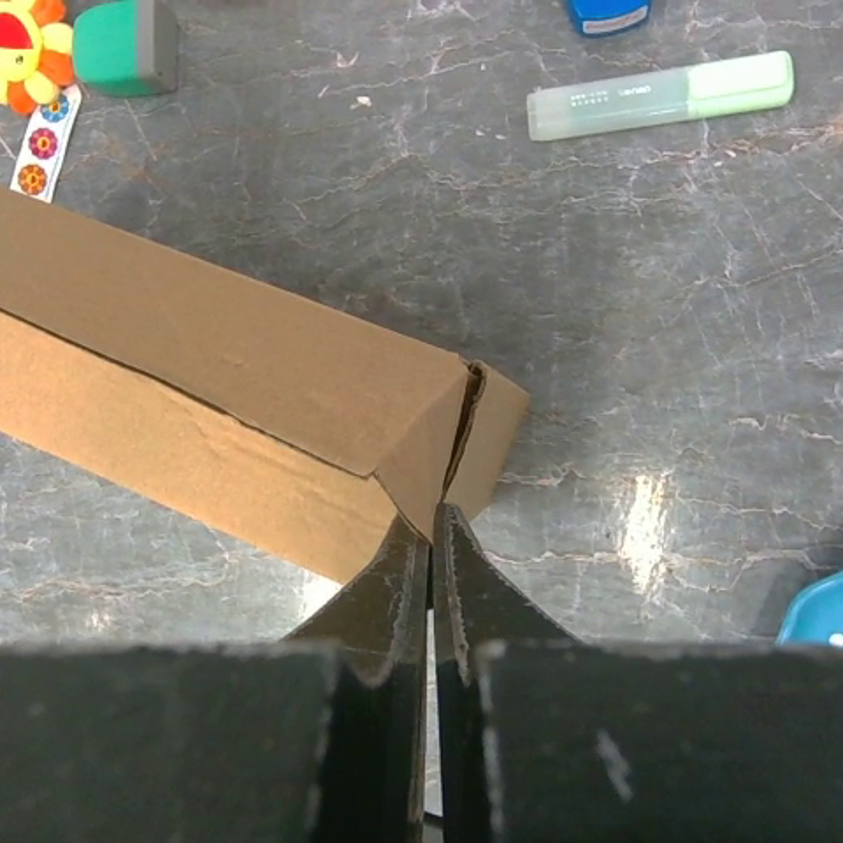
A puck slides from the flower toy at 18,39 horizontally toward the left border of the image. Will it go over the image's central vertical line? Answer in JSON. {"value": "no"}
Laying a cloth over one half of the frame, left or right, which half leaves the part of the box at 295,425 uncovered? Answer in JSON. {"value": "right"}
